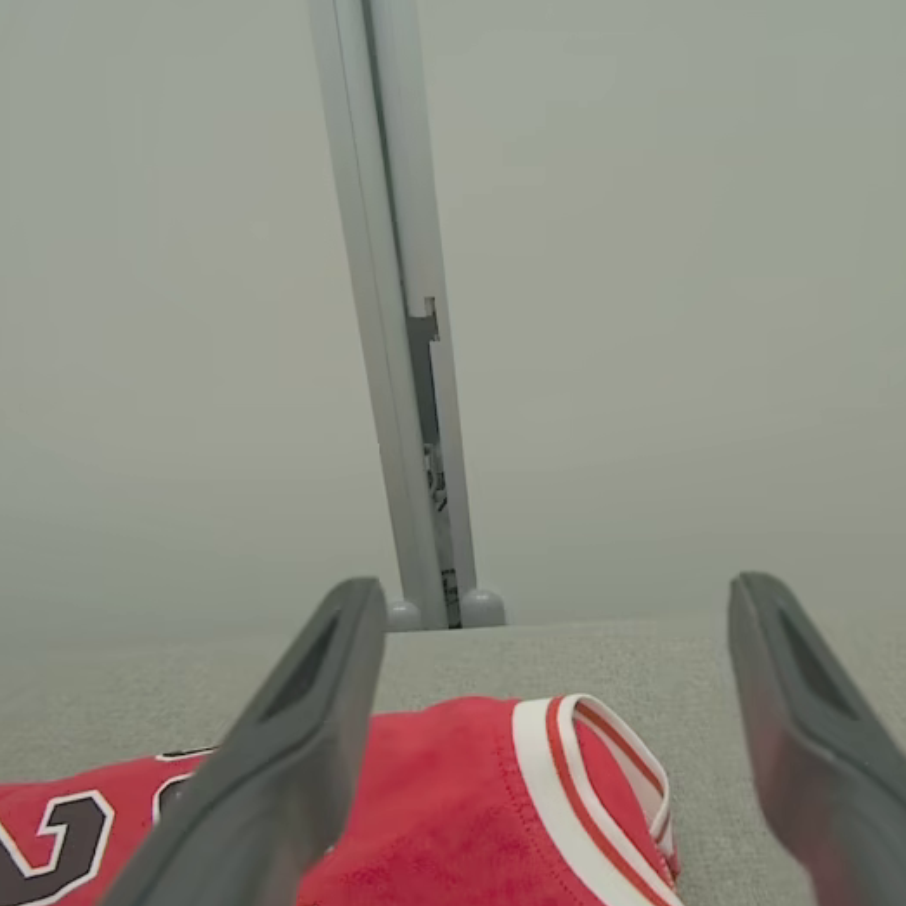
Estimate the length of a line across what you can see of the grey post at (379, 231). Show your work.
Actual size: about 7.2 cm
Edges: (343, 236), (440, 224)
Apparent size = sqrt((440 - 343)^2 + (236 - 224)^2) = 98 px
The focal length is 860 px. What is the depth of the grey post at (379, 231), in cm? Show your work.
Distance from the camera = focal length * actual size / apparent size = 860 * 7.2 / 98 = 63.2 cm
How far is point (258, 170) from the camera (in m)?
0.617
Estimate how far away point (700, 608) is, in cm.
76.4
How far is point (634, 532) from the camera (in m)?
0.738
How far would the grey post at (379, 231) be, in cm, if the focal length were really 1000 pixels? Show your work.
Distance from the camera = focal length * actual size / apparent size = 1000 * 7.2 / 98 = 73.5 cm
